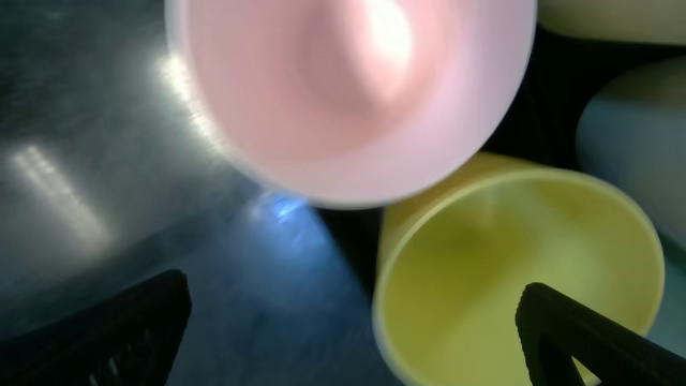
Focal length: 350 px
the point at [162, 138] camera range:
17.1 cm
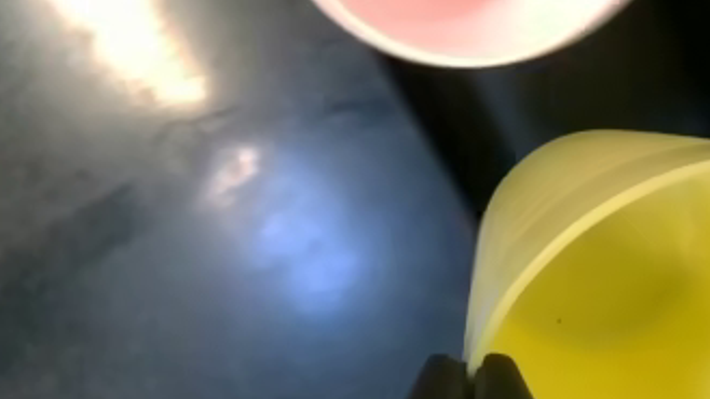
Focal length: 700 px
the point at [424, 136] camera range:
22.6 cm
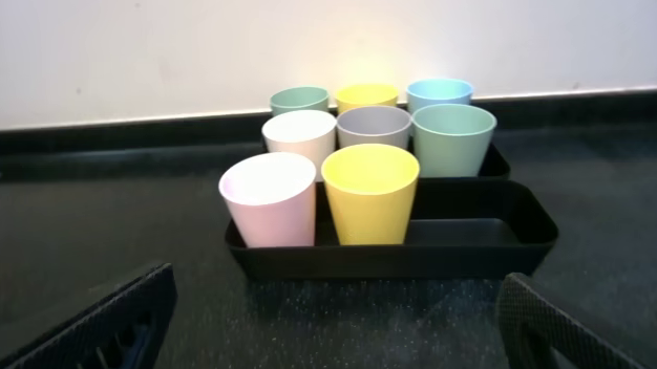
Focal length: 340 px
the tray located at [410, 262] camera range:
29.1 cm
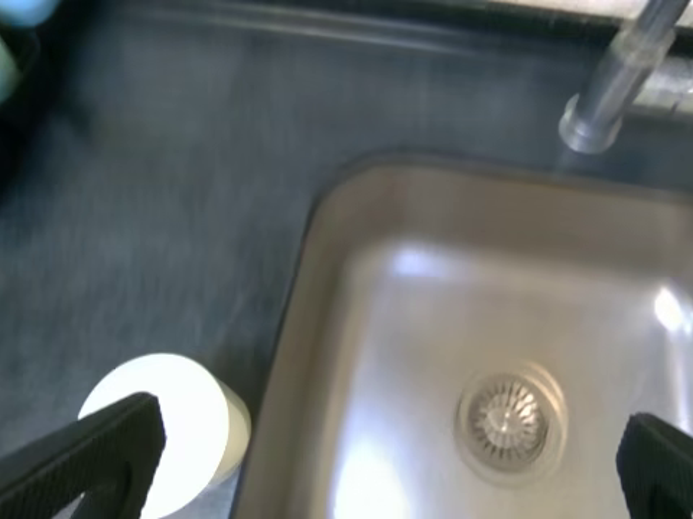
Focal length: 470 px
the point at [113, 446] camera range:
8.5 cm
